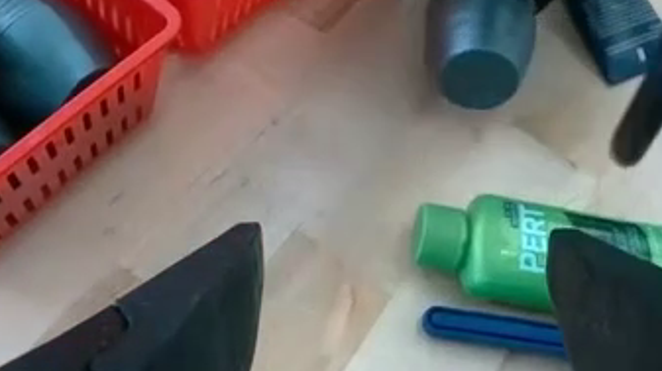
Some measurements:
Query: Could you work out how far sideways the hand must move to line up with the green tube?
Result: About 3.5cm to the right.
Query: Robot self-check: advance 4.8cm in gripper direction; still short of the green tube? (yes/no)
Result: yes
